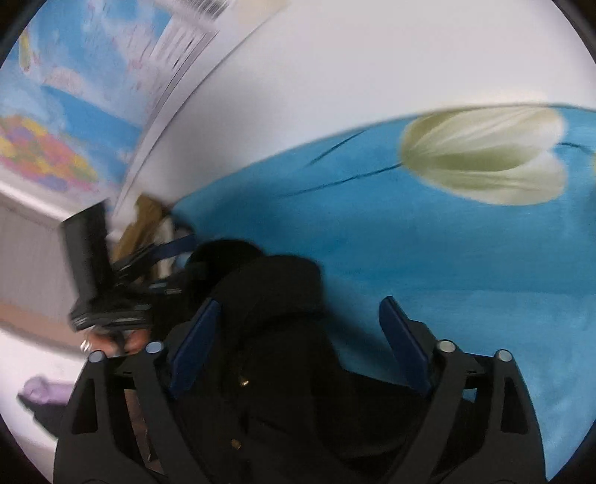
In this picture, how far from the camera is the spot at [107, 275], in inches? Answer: 7.5 inches
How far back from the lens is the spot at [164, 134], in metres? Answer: 0.184 metres
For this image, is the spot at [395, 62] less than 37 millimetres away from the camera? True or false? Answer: false
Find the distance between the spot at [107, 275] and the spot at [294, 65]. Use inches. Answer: 10.6 inches
